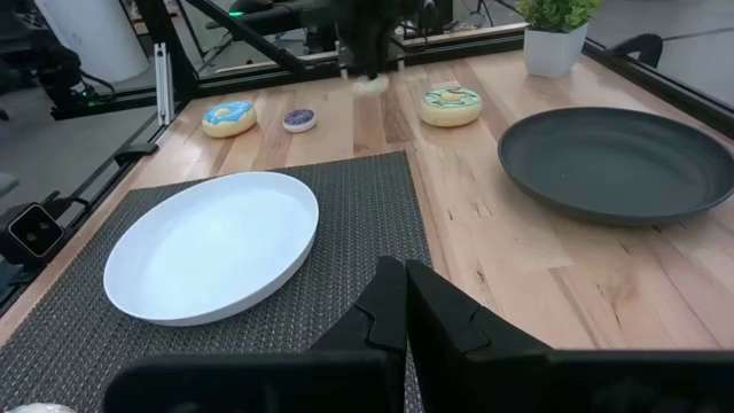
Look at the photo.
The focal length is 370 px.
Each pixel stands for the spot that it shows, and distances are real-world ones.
How far is the spot at pixel x=656, y=291 from the spot at pixel x=637, y=174?
5.5 inches
For the log: distance between the spot at pixel x=116, y=29 and the spot at pixel x=107, y=23?
2.6 inches
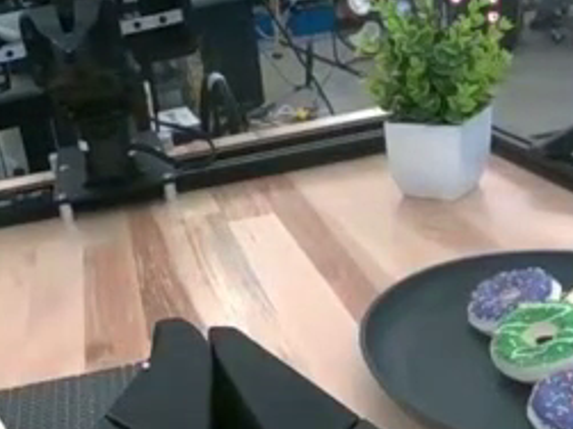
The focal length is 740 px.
How far is the spot at pixel x=473, y=322 from the spot at pixel x=106, y=183?
16.2 inches
For the log: distance between the spot at pixel x=190, y=370 and the spot at pixel x=478, y=14?
22.5 inches
